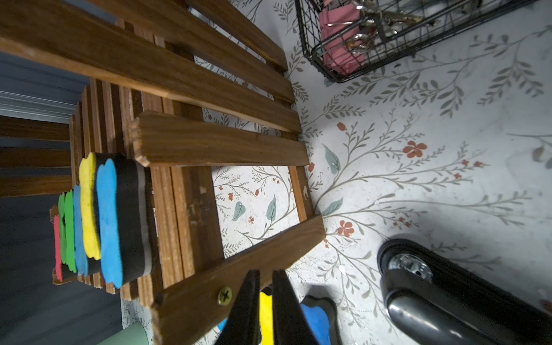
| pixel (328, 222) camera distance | 20.6 centimetres |
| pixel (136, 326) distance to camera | 48.0 centimetres |
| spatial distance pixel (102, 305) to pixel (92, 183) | 69.3 centimetres |
